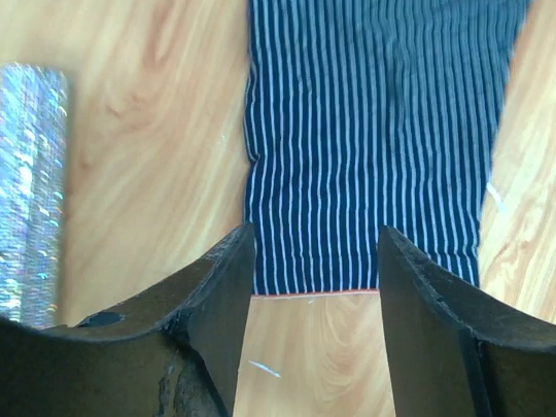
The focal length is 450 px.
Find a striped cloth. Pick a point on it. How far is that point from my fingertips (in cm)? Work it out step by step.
Where the fingertips would meet: pixel (315, 234), depth ≈ 14.9 cm
Striped cloth: pixel (386, 18), depth ≈ 30.8 cm
Forward = object depth − fingertip depth = 30.8 − 14.9 = 15.9 cm
Right of the fingertips ≈ 4.8 cm
Down from the fingertips ≈ -13.1 cm
Distance = √(forward² + right² + down²) = √(15.9² + 4.8² + (-13.1)²) = 21.2 cm
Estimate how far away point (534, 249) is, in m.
0.308
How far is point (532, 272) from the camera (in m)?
0.307
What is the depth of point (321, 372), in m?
0.298
